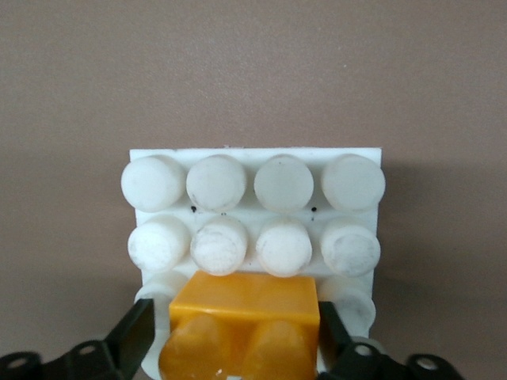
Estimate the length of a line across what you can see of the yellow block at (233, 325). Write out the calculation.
Physical size ≈ 6.1 cm
Edges: (171, 325), (318, 325)
Apparent size = 318 − 171 = 147 px
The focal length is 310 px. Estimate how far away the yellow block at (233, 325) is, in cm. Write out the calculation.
Depth = focal length × physical size ÷ apparent size = 310 × 6.1 ÷ 147 = 12.9 cm
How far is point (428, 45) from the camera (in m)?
0.143
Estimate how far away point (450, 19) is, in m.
0.140
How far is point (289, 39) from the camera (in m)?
0.147
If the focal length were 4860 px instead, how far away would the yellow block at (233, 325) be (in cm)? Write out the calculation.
Depth = focal length × physical size ÷ apparent size = 4860 × 6.1 ÷ 147 = 201.7 cm
